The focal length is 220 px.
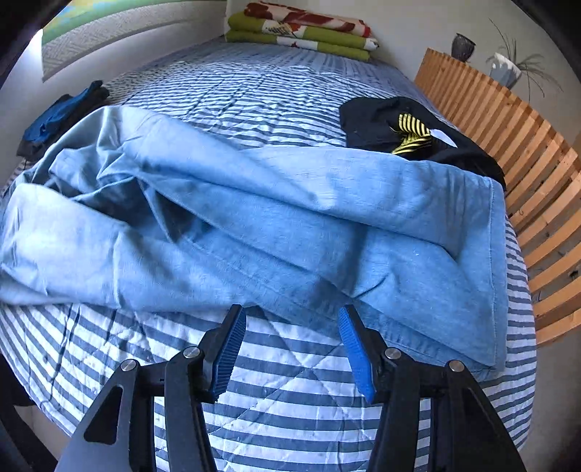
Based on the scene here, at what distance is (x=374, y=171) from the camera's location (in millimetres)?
160

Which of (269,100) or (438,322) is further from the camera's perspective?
(269,100)

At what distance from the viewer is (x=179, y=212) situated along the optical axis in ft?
0.569

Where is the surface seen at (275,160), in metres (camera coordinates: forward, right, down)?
(0.176, -0.013, -0.073)

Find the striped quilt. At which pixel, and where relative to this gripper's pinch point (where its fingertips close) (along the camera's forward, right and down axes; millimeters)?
[291,391], offset (13, -1, 65)

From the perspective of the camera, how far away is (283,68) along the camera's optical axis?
0.495 metres

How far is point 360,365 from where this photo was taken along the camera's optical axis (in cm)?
7.3

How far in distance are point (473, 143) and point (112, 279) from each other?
1.859 feet

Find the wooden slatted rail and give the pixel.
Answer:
(537, 189)

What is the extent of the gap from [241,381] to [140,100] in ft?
1.876

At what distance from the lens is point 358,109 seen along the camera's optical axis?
0.329m

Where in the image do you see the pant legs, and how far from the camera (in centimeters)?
[254,224], 16.7 centimeters

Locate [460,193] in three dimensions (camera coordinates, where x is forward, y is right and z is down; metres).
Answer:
(0.166, 0.160, -0.054)

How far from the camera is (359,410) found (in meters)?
0.136

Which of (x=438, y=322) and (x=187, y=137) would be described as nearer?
(x=438, y=322)

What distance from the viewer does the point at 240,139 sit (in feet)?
0.893

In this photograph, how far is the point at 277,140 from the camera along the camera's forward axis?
27.9cm

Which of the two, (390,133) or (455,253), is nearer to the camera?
(455,253)

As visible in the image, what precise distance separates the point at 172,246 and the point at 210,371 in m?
0.130

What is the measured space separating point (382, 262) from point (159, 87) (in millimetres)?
621
